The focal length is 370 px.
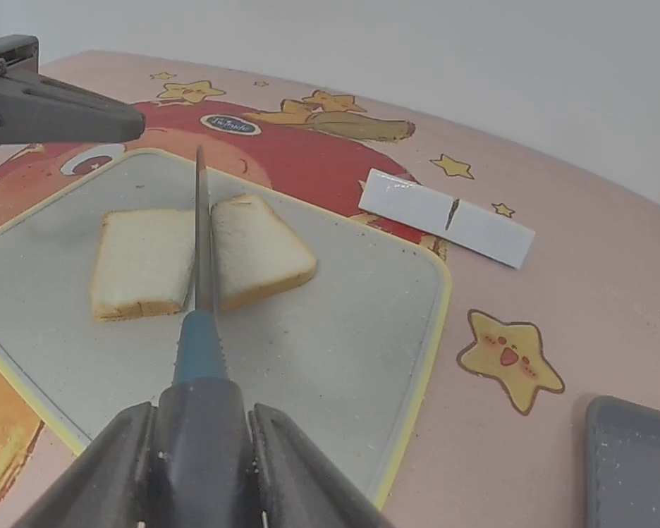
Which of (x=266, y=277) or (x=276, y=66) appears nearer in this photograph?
(x=266, y=277)

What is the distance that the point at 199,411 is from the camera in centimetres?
7.0

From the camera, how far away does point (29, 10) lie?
0.478 metres

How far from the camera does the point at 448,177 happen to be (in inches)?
12.90

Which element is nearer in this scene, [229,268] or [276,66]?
[229,268]

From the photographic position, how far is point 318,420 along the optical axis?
0.147 meters

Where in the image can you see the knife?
[202, 230]

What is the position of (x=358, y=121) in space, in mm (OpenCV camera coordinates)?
(36, -150, 386)

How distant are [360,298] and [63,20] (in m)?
0.760

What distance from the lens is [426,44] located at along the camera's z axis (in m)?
0.393

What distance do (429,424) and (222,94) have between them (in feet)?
1.291

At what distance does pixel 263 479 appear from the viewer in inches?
2.56

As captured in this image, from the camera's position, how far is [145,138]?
11.40 inches

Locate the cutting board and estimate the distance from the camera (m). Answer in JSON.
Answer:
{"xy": [350, 347], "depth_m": 0.177}

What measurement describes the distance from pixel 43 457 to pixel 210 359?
0.095 m

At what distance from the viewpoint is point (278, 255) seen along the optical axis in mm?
198

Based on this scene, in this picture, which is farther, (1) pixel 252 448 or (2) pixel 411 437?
(2) pixel 411 437

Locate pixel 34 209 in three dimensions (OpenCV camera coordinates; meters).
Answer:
(-0.198, -0.035, 0.192)

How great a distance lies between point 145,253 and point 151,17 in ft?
1.645
